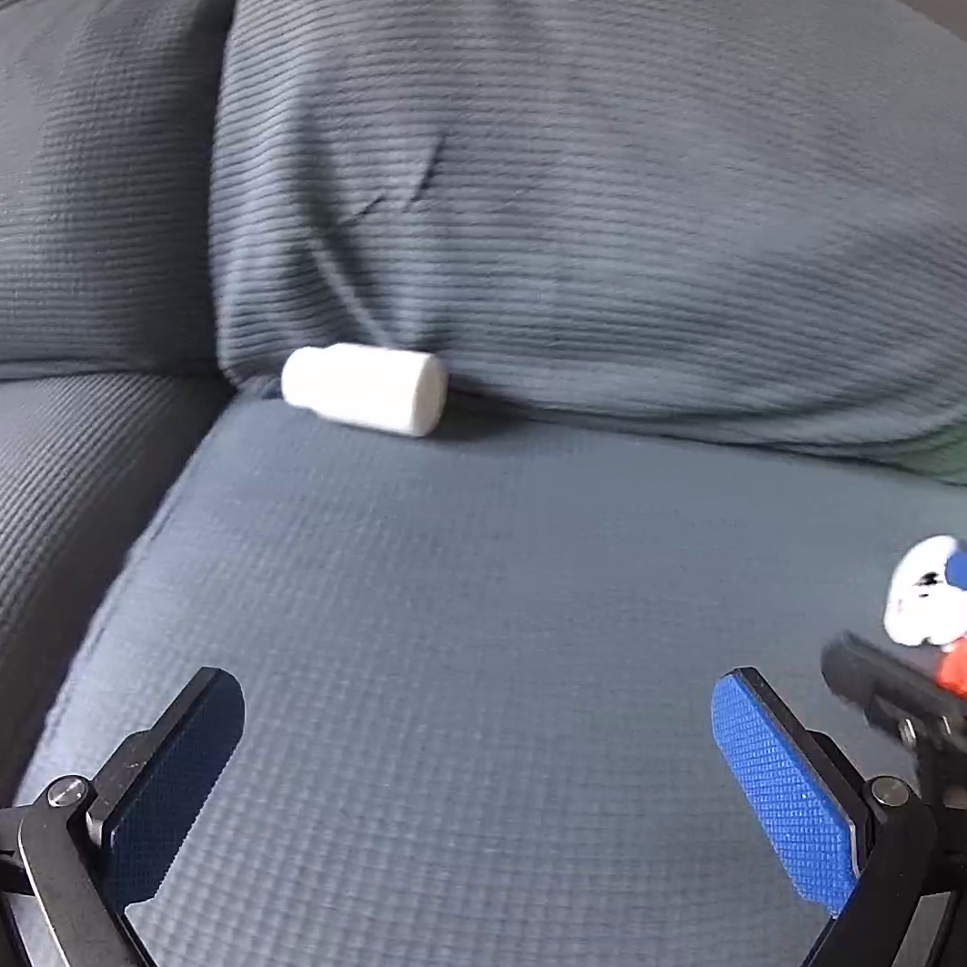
<question>Not the length, the width: how wide is the white cylindrical bottle?
1. 4.2 centimetres 2. 8.3 centimetres</question>
<answer>1. 4.2 centimetres</answer>
